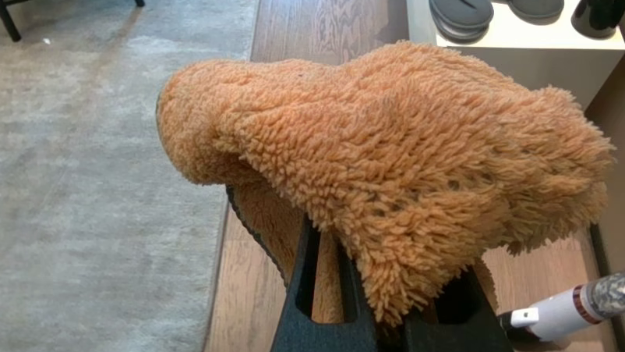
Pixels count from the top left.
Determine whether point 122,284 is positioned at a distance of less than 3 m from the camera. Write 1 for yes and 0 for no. 1
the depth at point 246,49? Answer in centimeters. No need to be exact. 157
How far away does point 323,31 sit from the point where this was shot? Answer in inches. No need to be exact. 63
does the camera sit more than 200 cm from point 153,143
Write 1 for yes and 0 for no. 0
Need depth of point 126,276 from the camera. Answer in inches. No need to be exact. 47
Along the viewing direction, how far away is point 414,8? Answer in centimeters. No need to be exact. 132
